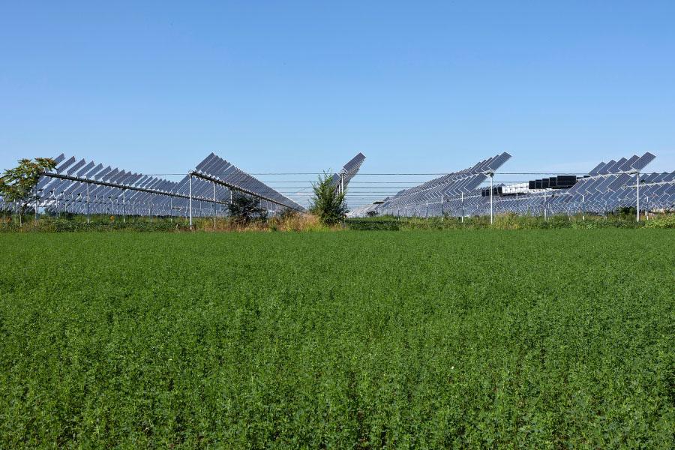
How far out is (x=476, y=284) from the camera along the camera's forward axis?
7.86 metres

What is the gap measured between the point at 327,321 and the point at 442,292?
2060 mm

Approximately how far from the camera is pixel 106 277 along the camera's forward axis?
9148 mm

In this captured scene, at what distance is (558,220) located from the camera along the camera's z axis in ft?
102

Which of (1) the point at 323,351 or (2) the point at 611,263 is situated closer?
(1) the point at 323,351

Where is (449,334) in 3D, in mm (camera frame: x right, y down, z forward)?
(1013, 992, 5215)

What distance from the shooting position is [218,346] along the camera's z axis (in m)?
5.22

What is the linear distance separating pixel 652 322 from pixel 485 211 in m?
57.3

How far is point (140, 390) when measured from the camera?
3.98m

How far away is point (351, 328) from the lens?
5531 millimetres

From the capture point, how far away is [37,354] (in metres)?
4.85

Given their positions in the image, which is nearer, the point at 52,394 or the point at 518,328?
the point at 52,394

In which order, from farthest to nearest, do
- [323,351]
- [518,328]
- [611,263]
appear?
[611,263]
[518,328]
[323,351]

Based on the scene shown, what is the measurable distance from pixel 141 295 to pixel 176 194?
137ft

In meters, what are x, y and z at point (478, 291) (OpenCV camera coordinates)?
(1.82, 0.86, 7.47)

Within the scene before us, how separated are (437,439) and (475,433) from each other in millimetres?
218

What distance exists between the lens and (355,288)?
7738mm

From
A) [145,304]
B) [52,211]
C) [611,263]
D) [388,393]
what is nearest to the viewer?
[388,393]

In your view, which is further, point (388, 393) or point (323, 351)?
point (323, 351)

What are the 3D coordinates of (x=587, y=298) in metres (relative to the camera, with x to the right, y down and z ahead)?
(2.96, 0.88, 6.84)

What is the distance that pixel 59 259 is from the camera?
460 inches

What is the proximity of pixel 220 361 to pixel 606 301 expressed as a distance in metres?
4.48

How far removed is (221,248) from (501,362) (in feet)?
35.8
